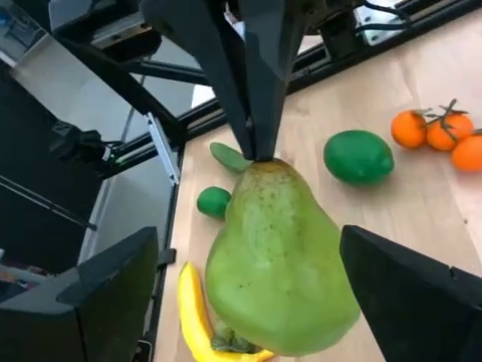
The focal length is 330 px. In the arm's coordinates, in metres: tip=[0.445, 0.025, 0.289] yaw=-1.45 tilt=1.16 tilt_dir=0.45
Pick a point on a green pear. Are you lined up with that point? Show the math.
Green pear: pixel (281, 262)
Going straight down, the gripper lands at: (289, 269)
Gap right in the picture ≈ -0.003 m
Gap up in the picture ≈ 0.003 m
Picture right, in the arm's axes = (cos(yaw), sin(yaw)) = (cos(-1.45), sin(-1.45)) = (0.121, -0.993)
Picture up, in the arm's axes = (-sin(yaw), cos(yaw)) = (0.993, 0.121)
Move = gap right × picture right + gap up × picture up = -0.003 × (0.121, -0.993) + 0.003 × (0.993, 0.121) = (0.003, 0.003) m
New position = tip + move = (0.445, 0.025) + (0.003, 0.003) = (0.448, 0.028) m
Distance to move = √(0.003² + 0.003²) = 0.004 m
Lined up (within 0.02 m)? 0.004 < 0.02, so yes
